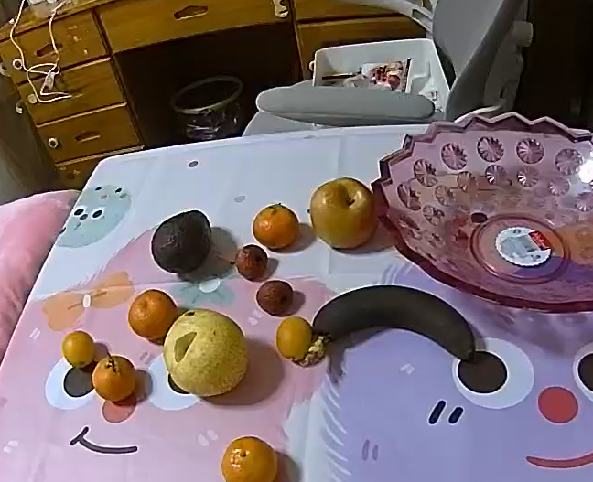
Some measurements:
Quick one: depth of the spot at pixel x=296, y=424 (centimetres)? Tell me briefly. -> I'd estimate 41.9 cm.
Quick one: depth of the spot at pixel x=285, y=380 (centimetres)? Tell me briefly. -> I'd estimate 45.1 cm.
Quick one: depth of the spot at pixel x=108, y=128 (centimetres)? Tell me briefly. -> I'd estimate 161.3 cm.
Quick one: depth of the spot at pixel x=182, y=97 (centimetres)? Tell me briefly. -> I'd estimate 185.4 cm.
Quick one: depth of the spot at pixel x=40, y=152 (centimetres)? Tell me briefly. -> I'd estimate 172.2 cm.
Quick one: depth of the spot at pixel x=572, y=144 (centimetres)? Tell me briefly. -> I'd estimate 54.0 cm.
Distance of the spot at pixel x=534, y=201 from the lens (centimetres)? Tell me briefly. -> The depth is 55.2 cm.
